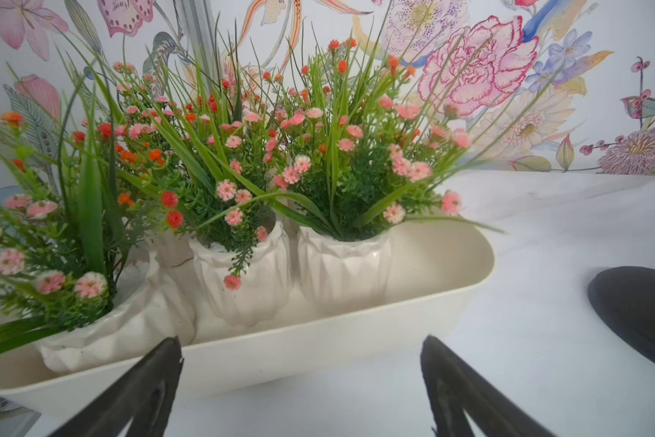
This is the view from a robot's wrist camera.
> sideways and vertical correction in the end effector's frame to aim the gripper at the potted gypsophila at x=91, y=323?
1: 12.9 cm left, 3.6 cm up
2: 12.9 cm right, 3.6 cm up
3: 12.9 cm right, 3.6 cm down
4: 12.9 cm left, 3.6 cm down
4
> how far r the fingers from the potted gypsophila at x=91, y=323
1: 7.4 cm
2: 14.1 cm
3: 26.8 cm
2
